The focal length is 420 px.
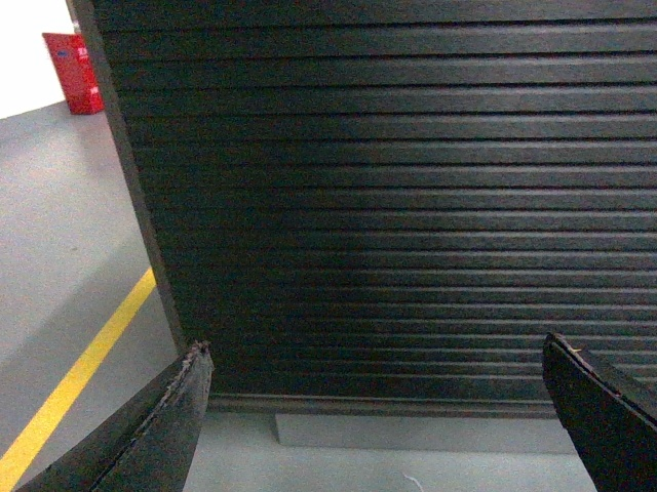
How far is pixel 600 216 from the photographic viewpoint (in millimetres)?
402

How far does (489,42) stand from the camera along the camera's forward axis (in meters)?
0.329

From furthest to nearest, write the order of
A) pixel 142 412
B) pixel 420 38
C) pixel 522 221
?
pixel 522 221 → pixel 420 38 → pixel 142 412

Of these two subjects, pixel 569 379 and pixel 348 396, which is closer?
pixel 569 379

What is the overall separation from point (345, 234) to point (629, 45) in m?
0.285

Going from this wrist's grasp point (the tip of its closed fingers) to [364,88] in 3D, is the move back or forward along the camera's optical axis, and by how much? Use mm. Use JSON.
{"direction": "forward", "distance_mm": 249}

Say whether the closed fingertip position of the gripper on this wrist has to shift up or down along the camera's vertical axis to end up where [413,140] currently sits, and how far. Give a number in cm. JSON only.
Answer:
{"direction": "up", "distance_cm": 12.6}

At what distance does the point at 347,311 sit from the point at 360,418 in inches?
8.92

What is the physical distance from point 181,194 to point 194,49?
138mm

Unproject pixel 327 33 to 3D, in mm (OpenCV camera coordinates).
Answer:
(-8, -177, 328)

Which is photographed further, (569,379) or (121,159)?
(121,159)

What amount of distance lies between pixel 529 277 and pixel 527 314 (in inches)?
2.02

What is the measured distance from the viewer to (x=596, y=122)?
13.99 inches

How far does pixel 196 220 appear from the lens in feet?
1.411

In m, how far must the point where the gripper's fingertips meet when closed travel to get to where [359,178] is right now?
0.307

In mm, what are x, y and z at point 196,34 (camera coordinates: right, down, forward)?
(-116, -181, 336)

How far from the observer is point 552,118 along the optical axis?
35.6 centimetres

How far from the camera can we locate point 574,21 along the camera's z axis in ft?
1.049

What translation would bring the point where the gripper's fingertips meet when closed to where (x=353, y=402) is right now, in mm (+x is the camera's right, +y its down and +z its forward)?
(13, 180, 459)

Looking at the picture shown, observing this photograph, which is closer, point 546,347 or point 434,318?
point 546,347

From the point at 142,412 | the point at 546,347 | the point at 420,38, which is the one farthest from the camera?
the point at 420,38

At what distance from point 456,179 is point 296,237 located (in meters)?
0.169

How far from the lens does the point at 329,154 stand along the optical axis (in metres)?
0.380

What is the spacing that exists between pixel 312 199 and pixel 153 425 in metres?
0.343

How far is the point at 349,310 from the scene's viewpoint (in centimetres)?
47.6

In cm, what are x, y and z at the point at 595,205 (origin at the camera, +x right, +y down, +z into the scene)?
(25.0, -4.7, 39.6)

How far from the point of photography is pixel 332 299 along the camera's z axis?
47.0 cm
